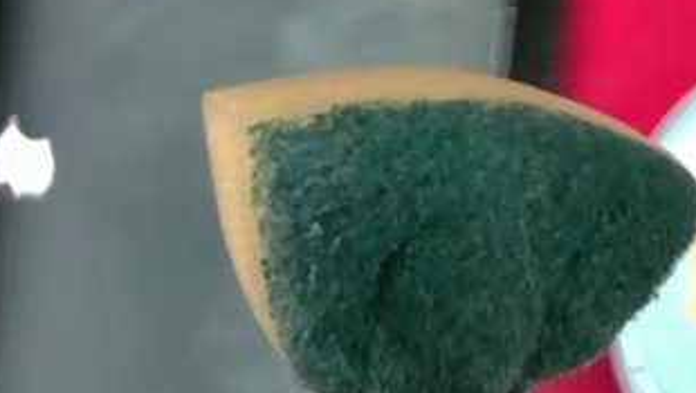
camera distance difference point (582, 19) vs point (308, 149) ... 18.5 centimeters
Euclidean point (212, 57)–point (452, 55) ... 8.5 centimeters
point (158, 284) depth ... 26.0 centimeters
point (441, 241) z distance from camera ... 8.4 centimeters
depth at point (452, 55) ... 26.5 centimeters
